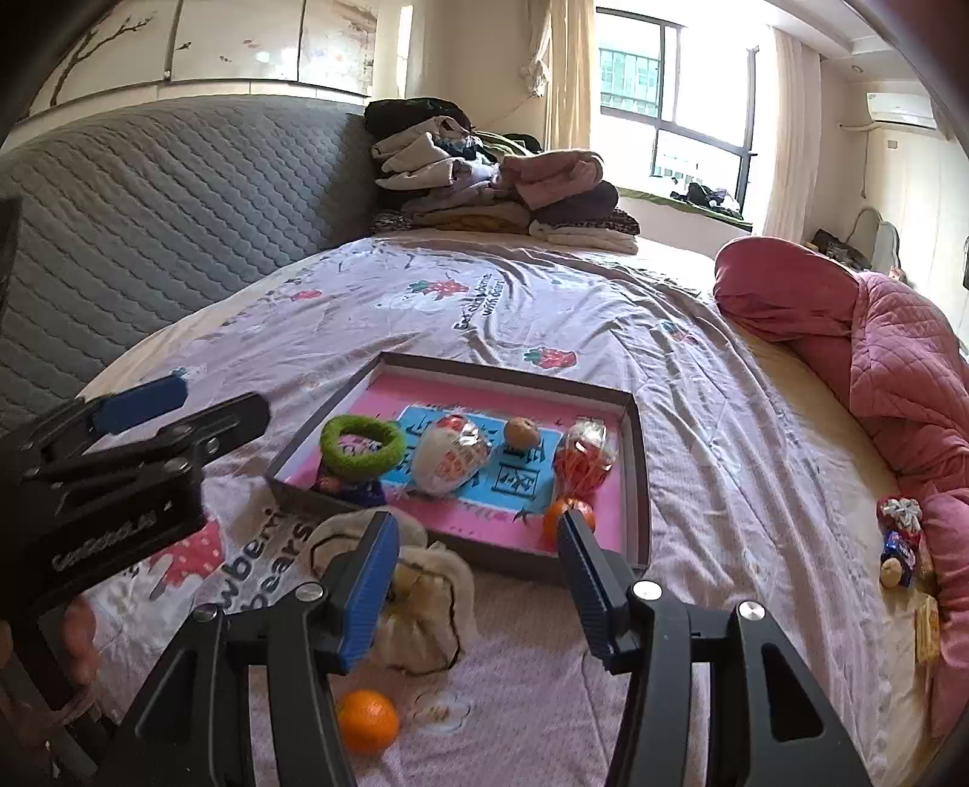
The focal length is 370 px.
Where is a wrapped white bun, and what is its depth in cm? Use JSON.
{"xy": [452, 461], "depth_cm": 27.7}
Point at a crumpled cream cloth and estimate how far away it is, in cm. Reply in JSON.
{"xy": [418, 606], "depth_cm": 19.7}
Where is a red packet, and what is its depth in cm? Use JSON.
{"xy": [585, 461], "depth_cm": 27.8}
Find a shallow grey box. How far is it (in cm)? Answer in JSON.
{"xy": [636, 461], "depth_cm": 31.6}
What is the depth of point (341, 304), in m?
0.611
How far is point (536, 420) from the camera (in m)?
0.387
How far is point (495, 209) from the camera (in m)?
1.172
